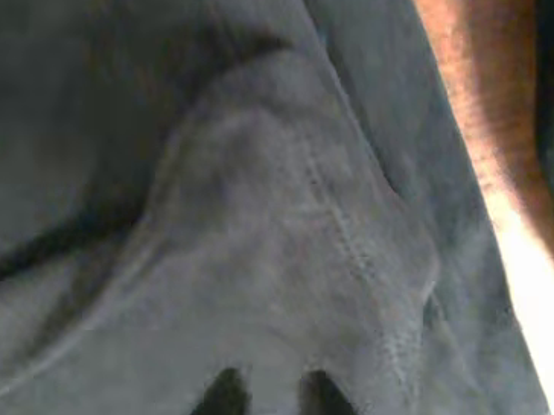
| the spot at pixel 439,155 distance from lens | 13.2 centimetres |
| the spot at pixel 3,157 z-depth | 16.1 centimetres |
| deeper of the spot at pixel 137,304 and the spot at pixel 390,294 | the spot at pixel 137,304 |
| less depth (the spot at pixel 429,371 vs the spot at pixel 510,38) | the spot at pixel 510,38 |
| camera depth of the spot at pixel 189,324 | 16.3 centimetres |
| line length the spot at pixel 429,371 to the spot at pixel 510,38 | 9.7 centimetres |
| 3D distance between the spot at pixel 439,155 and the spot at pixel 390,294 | 4.1 centimetres |
